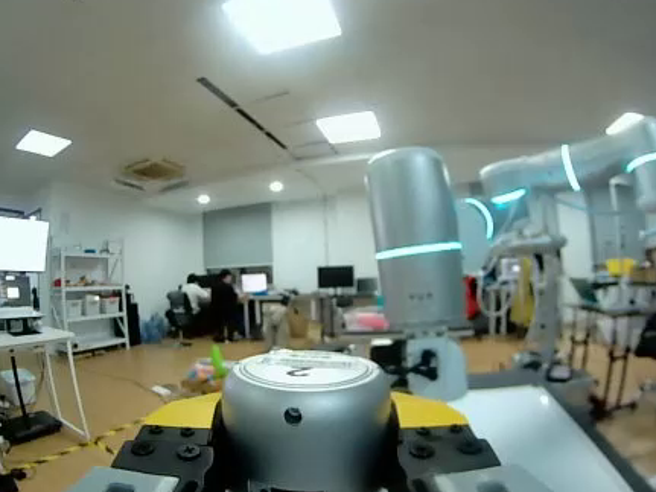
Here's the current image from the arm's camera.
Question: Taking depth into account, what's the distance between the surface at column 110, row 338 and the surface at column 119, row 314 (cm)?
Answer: 41.5 centimeters

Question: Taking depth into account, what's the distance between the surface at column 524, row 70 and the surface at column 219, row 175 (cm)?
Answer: 408.1 centimeters

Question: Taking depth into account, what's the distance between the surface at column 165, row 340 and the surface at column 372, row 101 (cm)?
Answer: 475.0 centimeters

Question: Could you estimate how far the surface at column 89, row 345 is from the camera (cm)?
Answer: 338.4 centimeters

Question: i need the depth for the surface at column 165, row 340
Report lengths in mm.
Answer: 4782 millimeters

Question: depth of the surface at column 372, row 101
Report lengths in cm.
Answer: 283.6 centimeters

